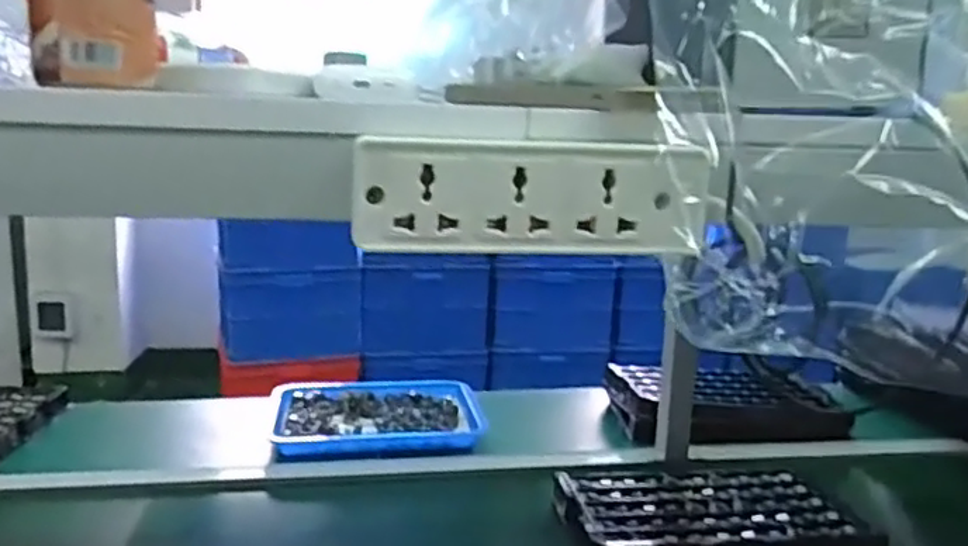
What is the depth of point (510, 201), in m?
0.358
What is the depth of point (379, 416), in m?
1.298
